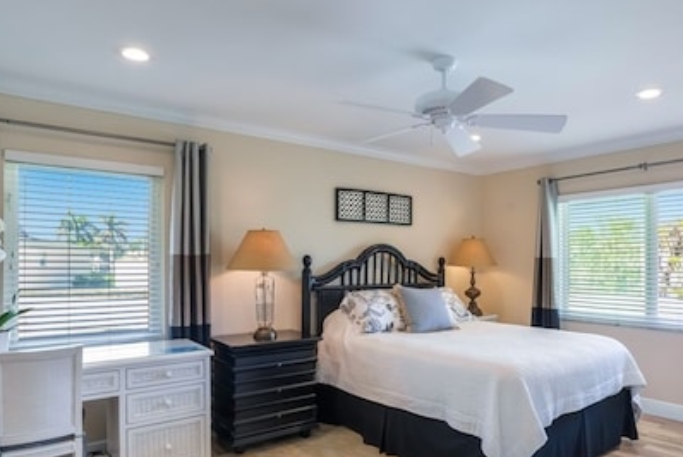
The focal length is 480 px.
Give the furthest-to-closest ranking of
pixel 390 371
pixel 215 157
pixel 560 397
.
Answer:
pixel 215 157 > pixel 390 371 > pixel 560 397

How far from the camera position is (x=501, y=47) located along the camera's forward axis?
8.45ft

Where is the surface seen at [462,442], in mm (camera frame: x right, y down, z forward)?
(747, 1311, 2765)

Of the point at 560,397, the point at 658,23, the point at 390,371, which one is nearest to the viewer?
the point at 658,23

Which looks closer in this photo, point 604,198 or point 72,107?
point 72,107

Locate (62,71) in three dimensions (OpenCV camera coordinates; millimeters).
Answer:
(-1653, -933, 3268)

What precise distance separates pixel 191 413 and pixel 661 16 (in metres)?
3.46

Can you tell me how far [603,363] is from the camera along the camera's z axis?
3.01m

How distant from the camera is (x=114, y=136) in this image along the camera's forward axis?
3.76m

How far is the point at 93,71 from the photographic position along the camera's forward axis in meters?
3.25

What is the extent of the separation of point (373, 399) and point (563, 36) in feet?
8.70

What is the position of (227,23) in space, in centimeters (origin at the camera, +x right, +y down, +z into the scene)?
(-53, -99, 254)

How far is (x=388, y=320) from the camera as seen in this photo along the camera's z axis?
403 cm

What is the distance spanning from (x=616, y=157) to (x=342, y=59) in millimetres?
3034

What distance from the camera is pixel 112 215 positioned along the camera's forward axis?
3.79 meters

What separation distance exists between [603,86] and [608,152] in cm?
162

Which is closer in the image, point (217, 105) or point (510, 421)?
point (510, 421)

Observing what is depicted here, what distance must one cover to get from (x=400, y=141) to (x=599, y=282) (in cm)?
241

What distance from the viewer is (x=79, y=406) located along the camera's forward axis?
2.70 m

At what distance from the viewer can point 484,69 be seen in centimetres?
286

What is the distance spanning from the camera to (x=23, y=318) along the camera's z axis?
347cm

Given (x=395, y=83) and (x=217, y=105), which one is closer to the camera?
(x=395, y=83)

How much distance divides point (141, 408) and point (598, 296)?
4051mm
